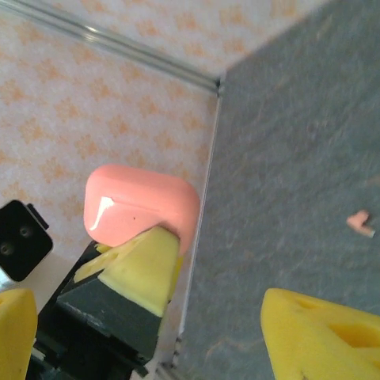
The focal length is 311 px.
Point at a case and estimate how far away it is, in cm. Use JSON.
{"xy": [141, 204], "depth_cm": 15.0}
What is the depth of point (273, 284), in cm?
47.5
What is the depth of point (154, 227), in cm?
15.0
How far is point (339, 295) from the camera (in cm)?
37.8
